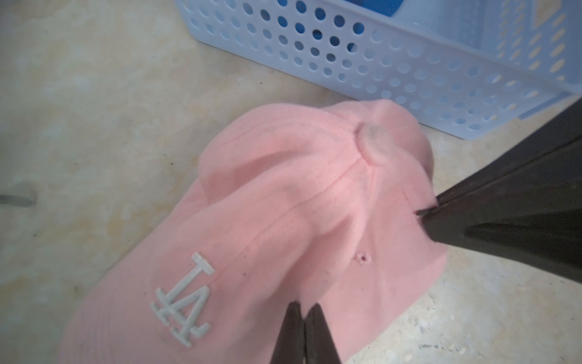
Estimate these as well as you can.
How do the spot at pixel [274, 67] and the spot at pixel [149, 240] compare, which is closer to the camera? the spot at pixel [149, 240]
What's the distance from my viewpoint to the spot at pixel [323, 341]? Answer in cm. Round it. That's 7 centimeters.
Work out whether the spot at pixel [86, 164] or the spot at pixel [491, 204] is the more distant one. Probably the spot at pixel [86, 164].
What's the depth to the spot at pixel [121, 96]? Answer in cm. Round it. That's 18 centimeters.
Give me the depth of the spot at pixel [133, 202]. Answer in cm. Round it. It's 16 centimeters away.
